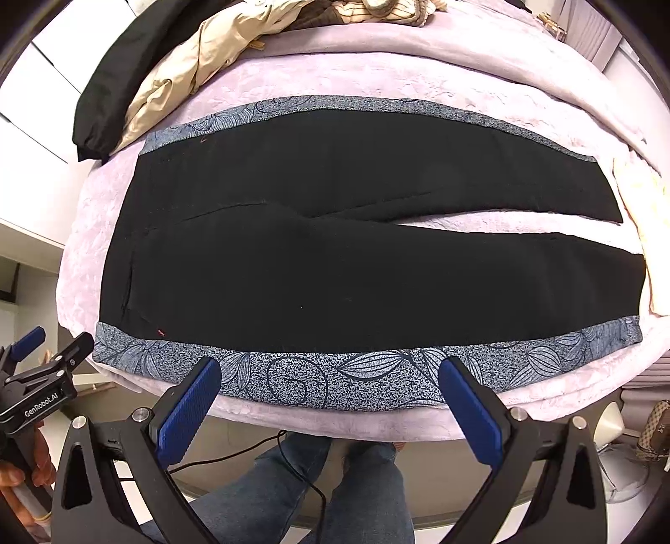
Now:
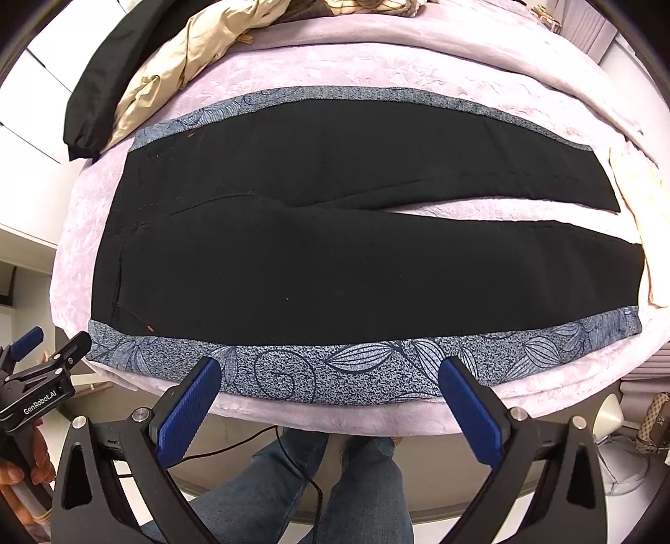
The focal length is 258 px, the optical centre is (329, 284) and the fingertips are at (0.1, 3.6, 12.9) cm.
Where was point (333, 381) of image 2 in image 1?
[344, 387]
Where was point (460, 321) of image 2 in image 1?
[465, 330]
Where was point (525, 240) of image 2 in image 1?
[530, 251]
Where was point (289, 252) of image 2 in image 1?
[302, 261]
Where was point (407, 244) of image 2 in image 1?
[417, 256]
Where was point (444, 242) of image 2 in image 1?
[453, 255]
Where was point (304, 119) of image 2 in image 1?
[316, 128]
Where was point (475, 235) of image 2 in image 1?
[482, 247]
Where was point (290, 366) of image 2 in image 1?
[303, 373]
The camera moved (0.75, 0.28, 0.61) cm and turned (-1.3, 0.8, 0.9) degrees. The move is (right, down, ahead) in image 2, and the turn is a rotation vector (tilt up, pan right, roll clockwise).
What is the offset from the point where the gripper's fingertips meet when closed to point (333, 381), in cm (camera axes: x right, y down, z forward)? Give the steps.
In image 1: (344, 387)
Lens distortion: small
Corrected for the turn = (344, 387) rotated by (1.3, -0.8, -0.9) degrees = (342, 380)
Parallax in x = 342 - 333 = 9 px, too small to triangulate
Estimated depth ~ 18.5 cm
Right of the camera ~ 0.3 cm
Down from the camera ~ 7.3 cm
From the fingertips = (right, down, depth) - fingertips = (0.3, 7.3, 18.5) - (0.1, 3.6, 12.9) = (0.2, 3.7, 5.6) cm
If I closed now, would that point be between the fingertips? no
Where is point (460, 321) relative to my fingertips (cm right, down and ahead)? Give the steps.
In image 1: (465, 330)
Lens distortion: too large to triangulate
Estimated depth ~ 17.7 cm
Right of the camera ~ 10.1 cm
Down from the camera ~ 2.8 cm
From the fingertips = (right, down, depth) - fingertips = (10.1, 2.8, 17.7) - (0.1, 3.6, 12.9) = (10.0, -0.8, 4.8) cm
If I closed now, would that point be between the fingertips? no
